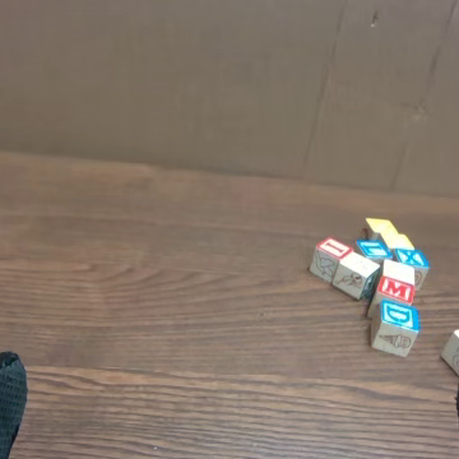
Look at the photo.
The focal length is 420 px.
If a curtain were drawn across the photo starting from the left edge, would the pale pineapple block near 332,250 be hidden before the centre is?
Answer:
no
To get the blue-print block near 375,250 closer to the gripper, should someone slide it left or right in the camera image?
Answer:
left
